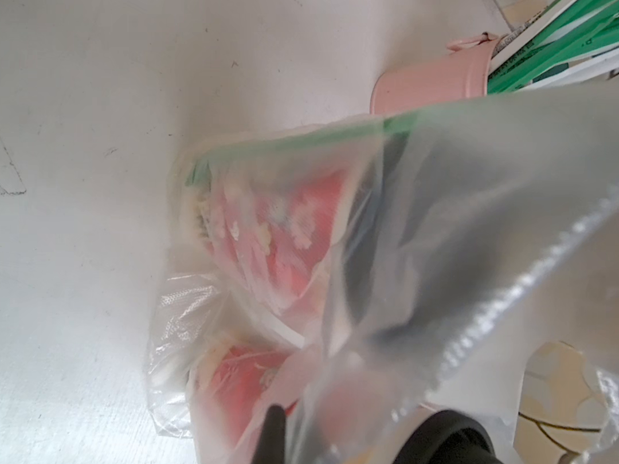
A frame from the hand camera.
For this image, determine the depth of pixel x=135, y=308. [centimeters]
I'd estimate 24.1 centimeters.

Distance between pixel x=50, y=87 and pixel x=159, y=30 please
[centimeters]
It's about 7.5 centimeters.

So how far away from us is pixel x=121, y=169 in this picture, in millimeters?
It's 229 millimeters away.

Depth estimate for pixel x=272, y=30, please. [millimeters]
I'd estimate 293 millimeters.

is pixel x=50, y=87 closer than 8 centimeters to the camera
No.

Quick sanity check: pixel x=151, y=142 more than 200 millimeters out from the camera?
Yes.

